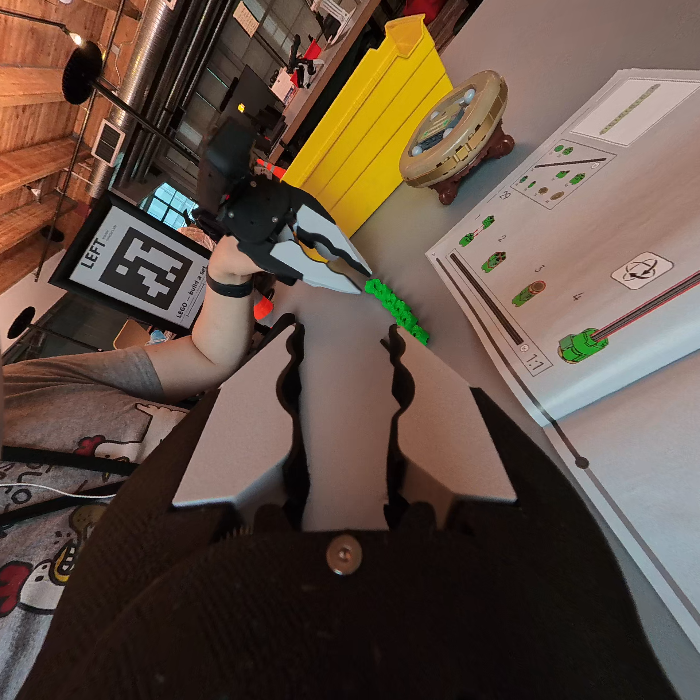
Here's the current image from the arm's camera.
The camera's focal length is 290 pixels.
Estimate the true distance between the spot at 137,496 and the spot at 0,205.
Roughly 707cm.
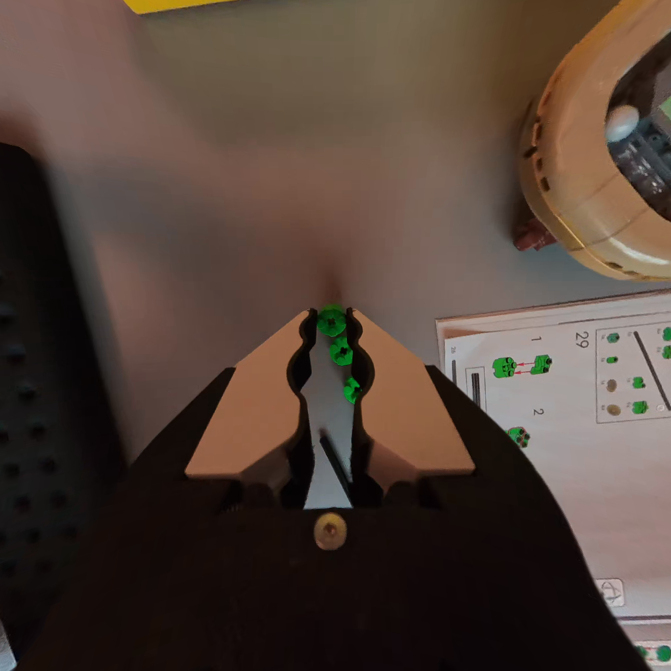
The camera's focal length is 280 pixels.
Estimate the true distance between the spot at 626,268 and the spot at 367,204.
Roughly 11cm.
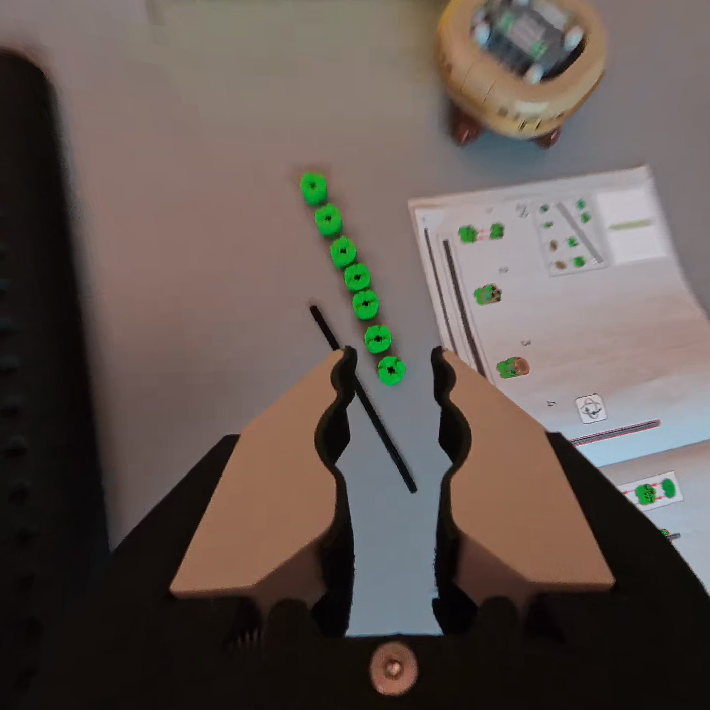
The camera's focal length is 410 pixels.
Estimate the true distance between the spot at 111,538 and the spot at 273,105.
Roughly 28cm.
